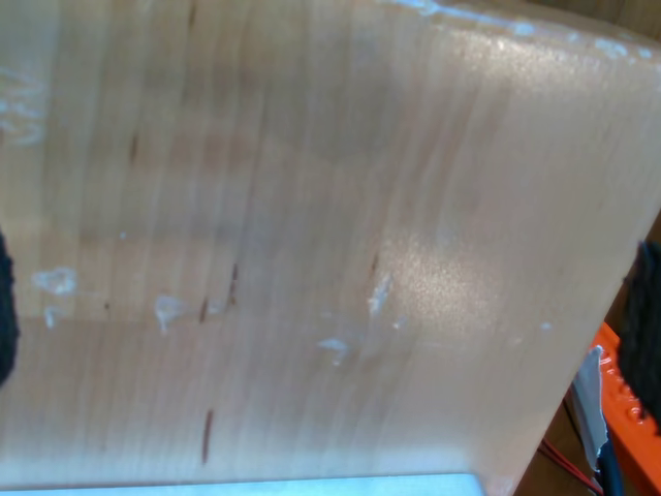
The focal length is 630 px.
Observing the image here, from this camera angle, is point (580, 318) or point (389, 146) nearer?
point (389, 146)

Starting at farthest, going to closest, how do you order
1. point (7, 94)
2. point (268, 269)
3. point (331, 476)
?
point (331, 476), point (268, 269), point (7, 94)

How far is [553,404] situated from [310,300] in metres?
0.067

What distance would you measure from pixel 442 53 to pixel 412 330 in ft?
0.179

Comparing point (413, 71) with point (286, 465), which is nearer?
point (413, 71)

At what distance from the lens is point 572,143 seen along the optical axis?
0.376 feet

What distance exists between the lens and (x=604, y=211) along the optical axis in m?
0.123

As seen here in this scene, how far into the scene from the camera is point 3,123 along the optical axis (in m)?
0.092

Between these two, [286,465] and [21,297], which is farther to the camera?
[286,465]

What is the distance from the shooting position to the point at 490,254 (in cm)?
12.2

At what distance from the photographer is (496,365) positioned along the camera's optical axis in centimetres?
13.7

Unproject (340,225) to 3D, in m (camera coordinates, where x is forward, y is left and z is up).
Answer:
(0.112, 0.000, 0.004)

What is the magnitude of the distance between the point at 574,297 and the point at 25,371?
0.108 metres

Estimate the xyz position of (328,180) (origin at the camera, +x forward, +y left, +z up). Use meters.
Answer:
(0.108, 0.002, 0.011)

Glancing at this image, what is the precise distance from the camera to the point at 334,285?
0.118 m

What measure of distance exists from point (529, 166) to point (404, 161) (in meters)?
0.024

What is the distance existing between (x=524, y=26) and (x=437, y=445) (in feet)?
0.303

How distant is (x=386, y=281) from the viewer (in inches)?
4.73

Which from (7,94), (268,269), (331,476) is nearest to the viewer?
(7,94)

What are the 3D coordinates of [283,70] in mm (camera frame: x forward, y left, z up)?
(97, 8, 27)

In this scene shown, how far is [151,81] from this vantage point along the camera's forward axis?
0.094 metres

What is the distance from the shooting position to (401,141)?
10.7cm

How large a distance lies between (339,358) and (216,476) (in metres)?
0.038
